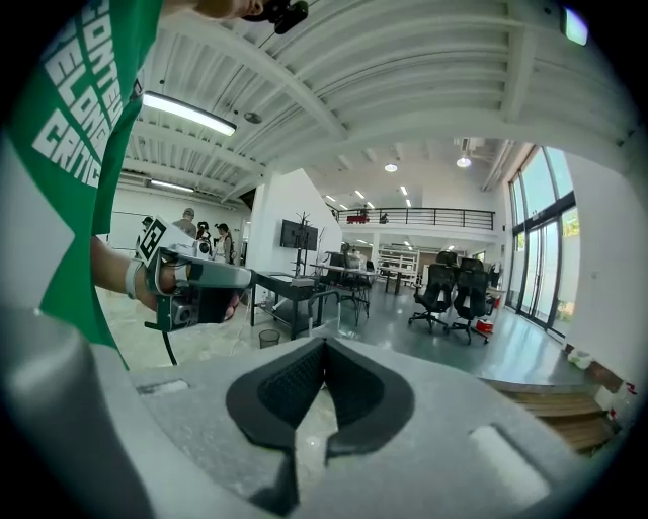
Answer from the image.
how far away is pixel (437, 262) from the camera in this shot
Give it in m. Around 1.870 meters.
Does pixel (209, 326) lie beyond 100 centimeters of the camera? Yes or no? yes
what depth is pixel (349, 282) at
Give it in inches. About 113.5 inches.
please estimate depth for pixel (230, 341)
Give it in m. The depth is 1.602 meters.
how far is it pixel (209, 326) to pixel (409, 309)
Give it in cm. About 358.1 centimeters.
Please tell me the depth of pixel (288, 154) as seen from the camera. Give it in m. Pixel (288, 154) sits about 2.250 meters away.
